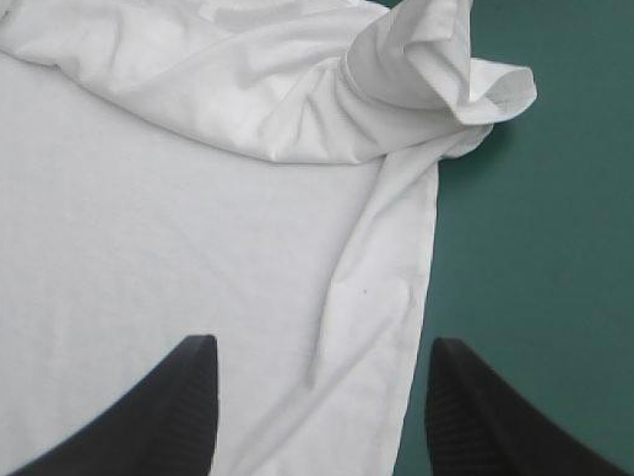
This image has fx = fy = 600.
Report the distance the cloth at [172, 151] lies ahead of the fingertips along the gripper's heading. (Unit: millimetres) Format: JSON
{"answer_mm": 343}
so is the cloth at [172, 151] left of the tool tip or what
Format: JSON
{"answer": true}
